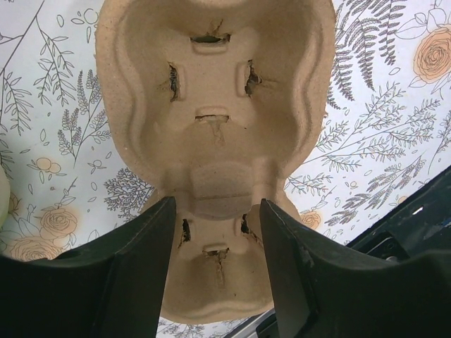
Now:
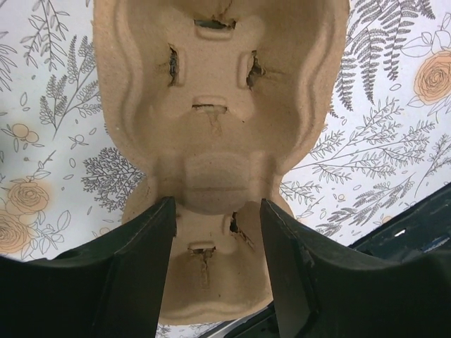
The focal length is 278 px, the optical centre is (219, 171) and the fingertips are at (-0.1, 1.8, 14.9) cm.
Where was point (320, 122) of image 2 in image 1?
[317, 126]
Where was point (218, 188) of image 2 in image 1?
[223, 195]
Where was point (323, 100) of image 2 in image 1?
[318, 105]
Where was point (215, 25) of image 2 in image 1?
[211, 39]
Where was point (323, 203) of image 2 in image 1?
[336, 192]
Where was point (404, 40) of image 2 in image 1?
[397, 24]
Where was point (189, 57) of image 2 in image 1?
[189, 72]
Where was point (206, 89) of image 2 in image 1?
[207, 100]
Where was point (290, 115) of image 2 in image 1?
[288, 120]
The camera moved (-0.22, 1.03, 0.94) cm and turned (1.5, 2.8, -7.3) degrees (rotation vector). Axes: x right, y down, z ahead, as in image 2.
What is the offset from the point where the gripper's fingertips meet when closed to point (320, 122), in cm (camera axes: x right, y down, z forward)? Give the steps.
Match in image 1: (317, 126)
Lens distortion: small
Without the rotation = (317, 126) rotated by (-1.5, -2.8, 7.3) degrees = (306, 146)
Shift in y = 146 - 122 = 24 px
Pixels from centre = 146 - 171 = -25 px
Depth = (focal length × move down - pixels from centre × move ahead) / shift = (278 × 1.03 - (-25) × 0.94) / 24 = (286.34 - (-23.5)) / 24 = 309.84 / 24 = 12.9 cm
Right of the camera = (x - centre x) × depth / focal length = (320 - 219) × 12.9 / 278 = 4.7 cm
Down from the camera = (y - centre y) × depth / focal length = (122 - 171) × 12.9 / 278 = -2.3 cm
Offset = (right, down, depth) - fingertips = (4.7, -2.3, 12.9) - (-0.1, 1.8, 14.9) = (4.8, -4.1, -2.0) cm
Would closing now pinch that exact spot? no
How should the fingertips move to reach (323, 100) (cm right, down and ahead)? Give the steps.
Match in image 1: (318, 105)
Lens distortion: small
Without the rotation = (318, 105) rotated by (-1.5, -2.8, 7.3) degrees = (309, 126)
Shift in y = 126 - 100 = 26 px
Pixels from centre = 126 - 171 = -45 px
Depth = (focal length × move down - pixels from centre × move ahead) / shift = (278 × 1.03 - (-45) × 0.94) / 26 = (286.34 - (-42.3)) / 26 = 328.64 / 26 = 12.6 cm
Right of the camera = (x - centre x) × depth / focal length = (323 - 219) × 12.6 / 278 = 4.7 cm
Down from the camera = (y - centre y) × depth / focal length = (100 - 171) × 12.6 / 278 = -3.2 cm
Offset = (right, down, depth) - fingertips = (4.7, -3.2, 12.6) - (-0.1, 1.8, 14.9) = (4.8, -5.0, -2.3) cm
Would closing now pinch that exact spot? no
